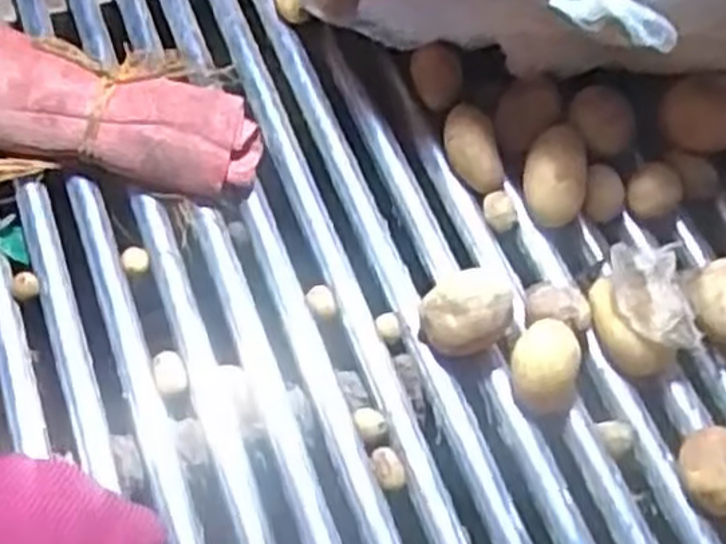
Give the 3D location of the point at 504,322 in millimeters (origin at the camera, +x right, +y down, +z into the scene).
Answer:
(75, 27, 506)

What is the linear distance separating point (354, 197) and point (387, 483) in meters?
0.18

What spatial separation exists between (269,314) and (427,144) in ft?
0.50

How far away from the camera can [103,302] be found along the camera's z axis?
511mm

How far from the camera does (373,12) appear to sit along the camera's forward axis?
585 mm

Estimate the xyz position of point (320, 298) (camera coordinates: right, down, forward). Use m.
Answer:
(-0.024, 0.015, 0.536)

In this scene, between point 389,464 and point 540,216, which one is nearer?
point 389,464

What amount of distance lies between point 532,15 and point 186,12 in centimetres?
24.1

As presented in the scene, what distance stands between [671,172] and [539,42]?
112 millimetres

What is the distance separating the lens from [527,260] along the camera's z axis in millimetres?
583

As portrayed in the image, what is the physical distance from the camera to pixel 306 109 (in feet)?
1.99

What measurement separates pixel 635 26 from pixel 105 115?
296mm

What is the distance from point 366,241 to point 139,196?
0.454 feet

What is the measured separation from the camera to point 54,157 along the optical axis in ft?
1.78

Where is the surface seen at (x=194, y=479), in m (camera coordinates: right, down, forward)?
(-0.090, 0.110, 0.495)

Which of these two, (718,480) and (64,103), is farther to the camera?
(64,103)

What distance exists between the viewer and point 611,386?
0.53 meters

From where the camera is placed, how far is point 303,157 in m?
0.61

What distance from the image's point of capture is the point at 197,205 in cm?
54.5

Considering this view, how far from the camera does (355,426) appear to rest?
0.50 metres

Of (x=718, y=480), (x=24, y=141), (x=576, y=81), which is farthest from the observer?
(x=576, y=81)

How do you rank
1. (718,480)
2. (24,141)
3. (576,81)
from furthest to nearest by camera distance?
1. (576,81)
2. (24,141)
3. (718,480)

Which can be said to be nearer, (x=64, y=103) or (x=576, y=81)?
(x=64, y=103)
